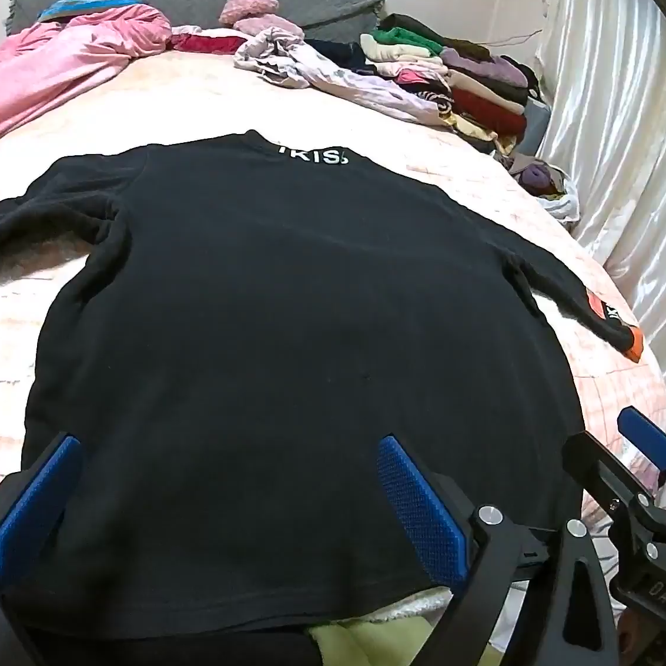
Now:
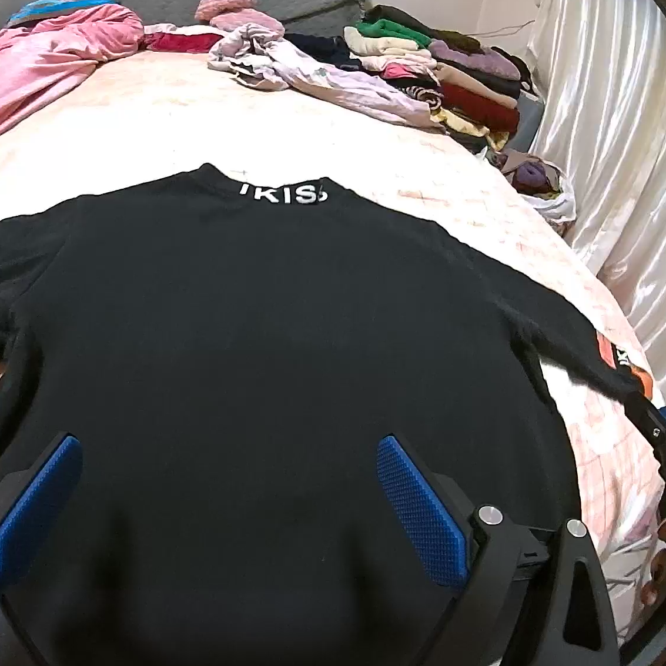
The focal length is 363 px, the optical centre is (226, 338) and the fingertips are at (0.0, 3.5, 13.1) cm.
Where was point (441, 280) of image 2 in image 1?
[442, 223]
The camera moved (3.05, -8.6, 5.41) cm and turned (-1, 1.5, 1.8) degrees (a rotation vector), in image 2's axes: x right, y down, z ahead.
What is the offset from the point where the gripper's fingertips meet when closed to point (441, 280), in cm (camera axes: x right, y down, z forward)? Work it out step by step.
In image 1: (442, 223)
Lens distortion: too large to triangulate
Depth by eye ≈ 27.7 cm
Right of the camera ≈ 19.0 cm
Down from the camera ≈ -5.1 cm
Offset = (right, down, depth) - fingertips = (19.0, -5.1, 27.7) - (0.0, 3.5, 13.1) = (19.0, -8.6, 14.6) cm
Is that point where the fingertips would close? no
